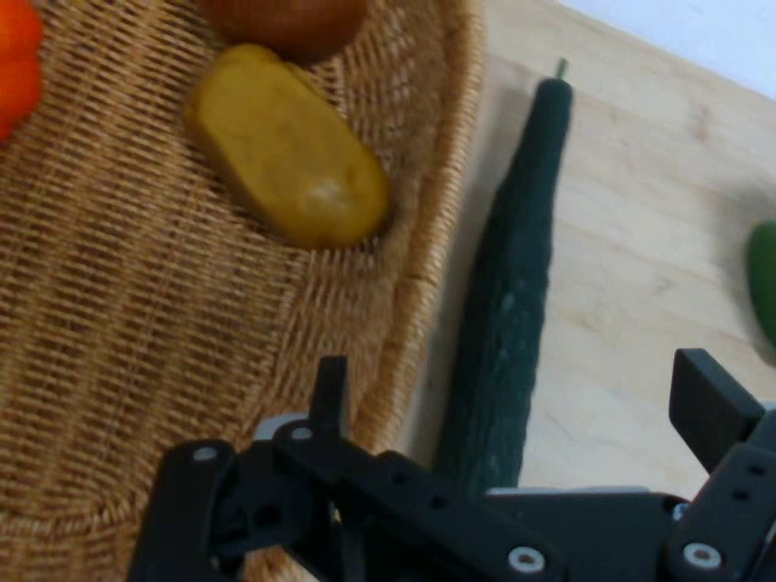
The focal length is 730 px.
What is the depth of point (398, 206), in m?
0.311
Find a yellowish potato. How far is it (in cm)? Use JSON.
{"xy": [289, 146], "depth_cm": 28.9}
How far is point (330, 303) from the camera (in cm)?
32.1
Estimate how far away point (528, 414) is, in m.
0.307
